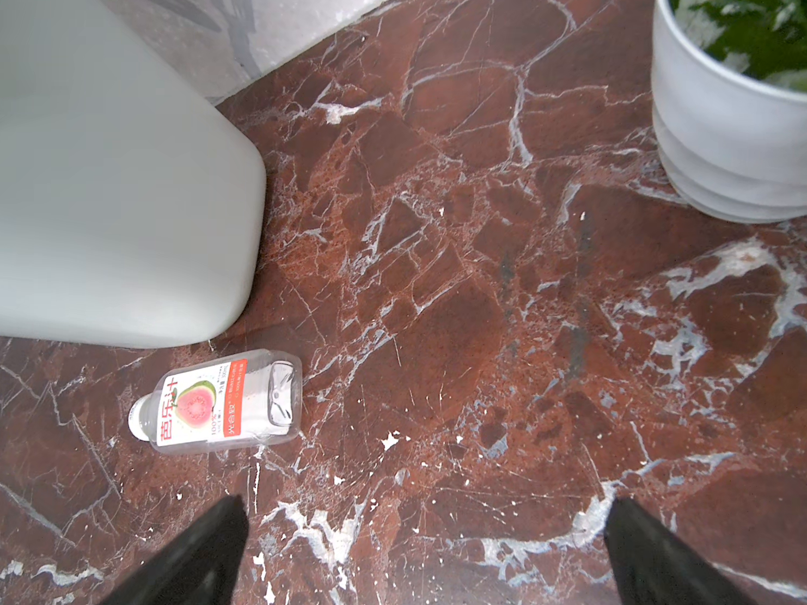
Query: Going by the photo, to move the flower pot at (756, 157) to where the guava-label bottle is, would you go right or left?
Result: left
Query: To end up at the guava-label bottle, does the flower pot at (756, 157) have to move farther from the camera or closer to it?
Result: farther
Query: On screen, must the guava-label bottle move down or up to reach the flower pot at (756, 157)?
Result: up
